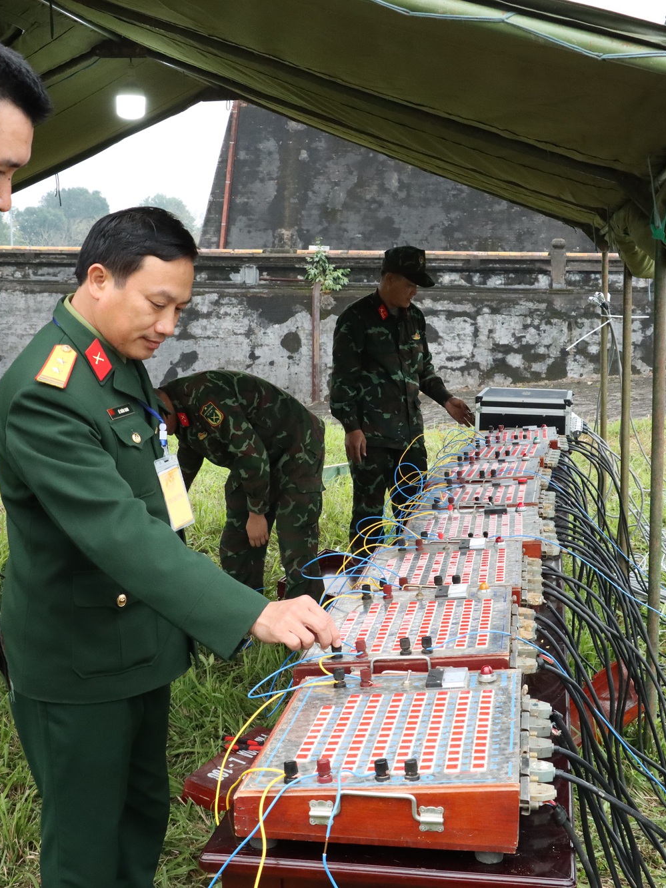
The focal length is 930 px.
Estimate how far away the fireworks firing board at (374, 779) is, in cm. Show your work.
Opposite edges: (242, 781), (555, 797)
Physical span ≈ 39.6 cm
Span in the image = √((555 - 242)² + (797 - 781)²) = 313 px
Distance from the camera = focal length × physical span / span in the image = 930 × 39.6 / 313 = 117.7 cm
